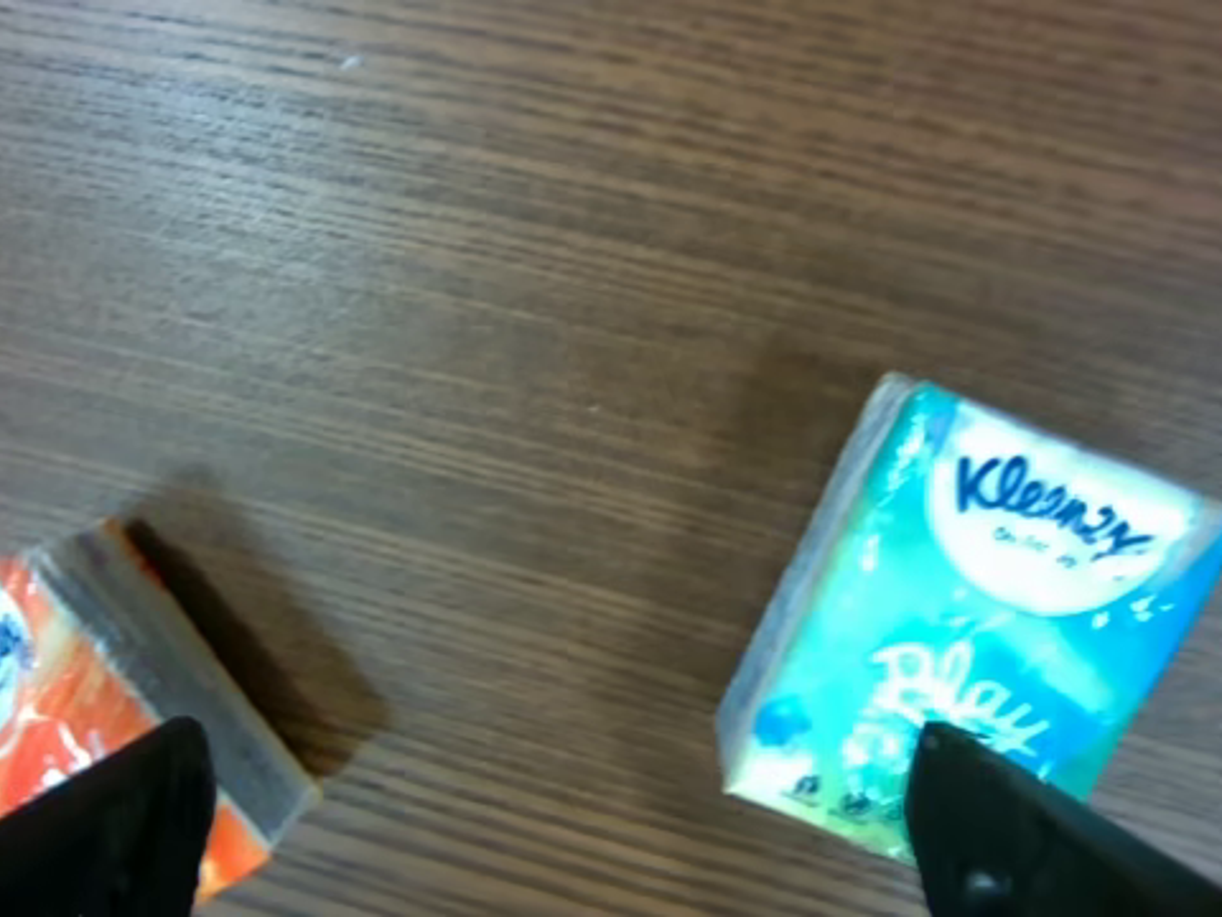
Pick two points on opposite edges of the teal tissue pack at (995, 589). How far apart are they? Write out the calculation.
Actual size: about 6.9 cm
Endpoints: (871, 849), (1066, 442)
Apparent size = sqrt((1066 - 871)^2 + (849 - 442)^2) = 451 px
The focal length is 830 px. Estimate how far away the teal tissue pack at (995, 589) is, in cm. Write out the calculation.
Depth = focal length * actual size / apparent size = 830 * 6.9 / 451 = 12.7 cm
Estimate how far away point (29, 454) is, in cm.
17.6
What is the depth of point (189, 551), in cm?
17.4
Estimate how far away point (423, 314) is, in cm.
15.8
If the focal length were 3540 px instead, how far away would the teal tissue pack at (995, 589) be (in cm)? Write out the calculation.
Depth = focal length * actual size / apparent size = 3540 * 6.9 / 451 = 54.2 cm
